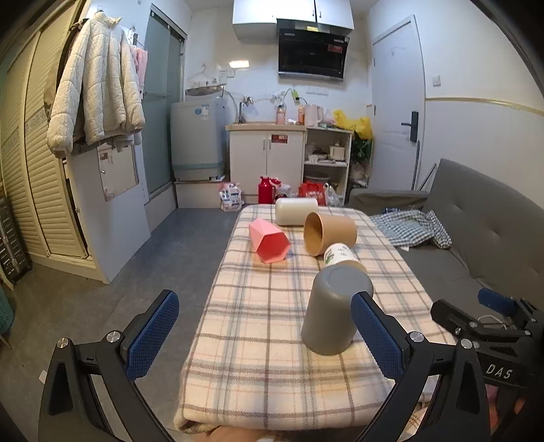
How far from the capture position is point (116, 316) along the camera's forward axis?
800mm

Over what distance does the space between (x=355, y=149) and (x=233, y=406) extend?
2.310 meters

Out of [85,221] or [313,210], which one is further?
[85,221]

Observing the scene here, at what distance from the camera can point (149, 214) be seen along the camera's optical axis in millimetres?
1544

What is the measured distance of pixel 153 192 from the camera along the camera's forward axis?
64.26 inches

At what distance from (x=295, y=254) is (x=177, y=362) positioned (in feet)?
2.131

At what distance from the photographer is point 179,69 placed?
1.691m

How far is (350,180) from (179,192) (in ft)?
6.199

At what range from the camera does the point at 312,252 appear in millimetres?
430

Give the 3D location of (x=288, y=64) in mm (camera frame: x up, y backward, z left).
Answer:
(1824, -1709, -266)

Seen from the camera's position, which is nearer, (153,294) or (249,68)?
(153,294)

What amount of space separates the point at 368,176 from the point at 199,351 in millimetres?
2466

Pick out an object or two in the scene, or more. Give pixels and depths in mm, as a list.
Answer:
- plaid cloth (265,326): 269 mm

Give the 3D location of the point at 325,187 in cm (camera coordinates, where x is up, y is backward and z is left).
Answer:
(44.2, -193.9, -59.8)

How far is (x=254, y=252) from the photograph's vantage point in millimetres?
432

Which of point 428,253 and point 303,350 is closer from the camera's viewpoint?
point 303,350

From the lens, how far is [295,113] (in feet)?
6.749

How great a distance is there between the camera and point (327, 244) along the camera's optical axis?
1.260 ft
